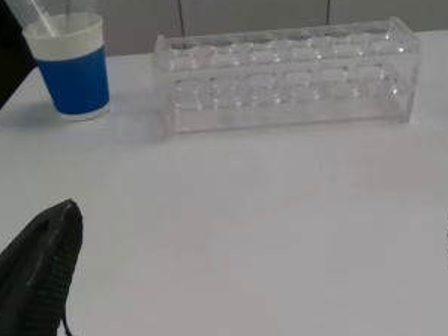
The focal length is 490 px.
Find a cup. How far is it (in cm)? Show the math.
Position in the image: (68, 53)
Opposite edges: (62, 15), (71, 119)
Apparent size = √((71 - 62)² + (119 - 15)²) = 104 px
Actual size ≈ 10.7 cm
Distance from the camera = focal length × actual size / apparent size = 490 × 10.7 / 104 = 50.4 cm
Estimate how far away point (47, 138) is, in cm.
48.9
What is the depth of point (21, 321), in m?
0.086
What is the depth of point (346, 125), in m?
0.462
